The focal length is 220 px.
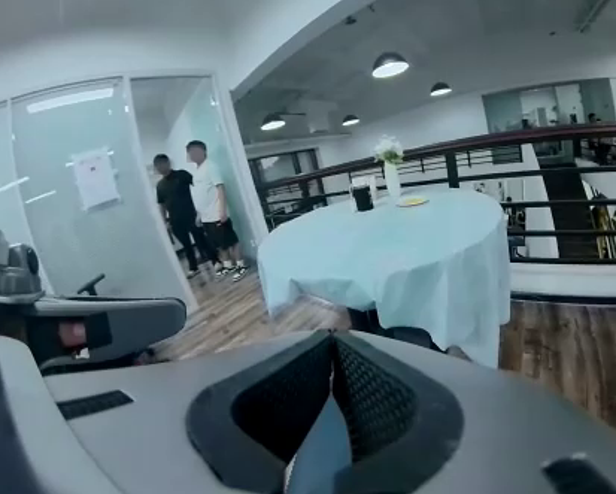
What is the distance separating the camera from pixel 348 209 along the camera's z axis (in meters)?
1.137

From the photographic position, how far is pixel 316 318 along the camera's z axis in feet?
5.313

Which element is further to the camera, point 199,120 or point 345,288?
point 199,120

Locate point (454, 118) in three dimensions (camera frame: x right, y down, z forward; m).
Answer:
(3.402, -2.969, 4.070)

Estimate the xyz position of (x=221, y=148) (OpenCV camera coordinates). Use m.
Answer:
(-1.004, -1.089, 2.343)

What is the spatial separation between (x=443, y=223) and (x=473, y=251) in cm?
19.0

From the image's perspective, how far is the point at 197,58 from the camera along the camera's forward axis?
5.984 feet

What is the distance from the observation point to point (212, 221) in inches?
107.96

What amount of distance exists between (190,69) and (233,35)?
662 mm

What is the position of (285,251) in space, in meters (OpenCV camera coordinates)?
(-0.079, 0.017, 0.793)

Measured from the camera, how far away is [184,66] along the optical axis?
1.763 metres

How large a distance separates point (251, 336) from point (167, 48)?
281.5cm

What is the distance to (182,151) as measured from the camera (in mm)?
2349

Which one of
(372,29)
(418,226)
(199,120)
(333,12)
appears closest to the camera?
(418,226)

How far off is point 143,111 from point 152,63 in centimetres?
48.2

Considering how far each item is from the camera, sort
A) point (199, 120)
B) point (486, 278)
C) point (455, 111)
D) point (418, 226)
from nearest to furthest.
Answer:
point (486, 278) < point (418, 226) < point (199, 120) < point (455, 111)

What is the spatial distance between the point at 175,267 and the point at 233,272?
989 millimetres

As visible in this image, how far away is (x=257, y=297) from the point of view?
2175 millimetres

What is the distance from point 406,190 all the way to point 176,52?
2603 millimetres

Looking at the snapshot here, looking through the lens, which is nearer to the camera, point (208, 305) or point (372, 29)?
point (208, 305)

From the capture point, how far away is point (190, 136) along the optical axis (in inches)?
92.85

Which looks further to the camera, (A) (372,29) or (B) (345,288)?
(A) (372,29)

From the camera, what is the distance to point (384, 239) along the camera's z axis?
25.31 inches
